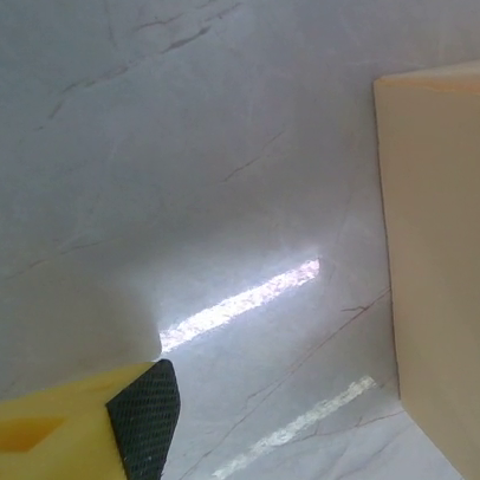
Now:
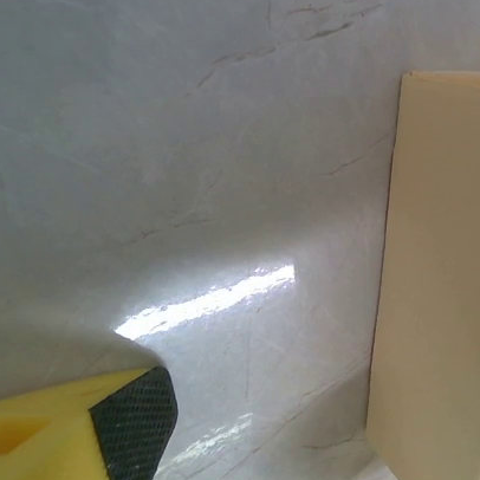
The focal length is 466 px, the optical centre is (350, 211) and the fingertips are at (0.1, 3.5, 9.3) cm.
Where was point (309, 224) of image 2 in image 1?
[212, 232]
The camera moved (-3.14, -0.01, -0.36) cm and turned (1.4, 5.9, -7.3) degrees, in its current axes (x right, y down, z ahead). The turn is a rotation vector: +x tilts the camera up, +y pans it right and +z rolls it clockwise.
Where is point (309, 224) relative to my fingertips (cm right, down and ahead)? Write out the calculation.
Match in image 1: (212, 232)
Lens distortion: small
Without the rotation = (212, 232) rotated by (-1.4, -5.9, 7.3) degrees = (156, 223)
Shift in x = 156 - 309 = -153 px
Pixels from centre = 156 - 350 = -194 px
Depth = (focal length * move right - pixels from centre * move ahead) / shift = (466 * (-3.14) - (-194) * (-0.36)) / (-153) = (-1463.24 - 69.84) / (-153) = -1533.08 / (-153) = 10.0 cm
Right of the camera = (x - centre x) * depth / focal length = (309 - 350) * 10.0 / 466 = -0.9 cm
Down from the camera = (y - centre y) * depth / focal length = (224 - 211) * 10.0 / 466 = 0.3 cm
From the fingertips = (right, down, depth) - fingertips = (-0.9, 0.3, 10.0) - (0.1, 3.5, 9.3) = (-1.0, -3.2, 0.7) cm
Would closing now pinch that exact spot? no
